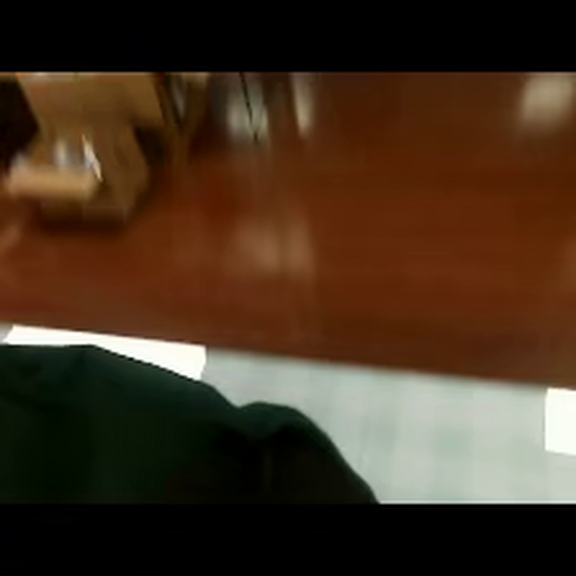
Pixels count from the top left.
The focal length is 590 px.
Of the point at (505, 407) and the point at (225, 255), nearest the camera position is the point at (505, 407).
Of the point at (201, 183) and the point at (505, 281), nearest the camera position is the point at (505, 281).
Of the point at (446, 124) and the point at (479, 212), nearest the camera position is the point at (479, 212).
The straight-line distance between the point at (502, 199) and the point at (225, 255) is 0.80 m.
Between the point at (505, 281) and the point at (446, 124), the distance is 0.69 m.
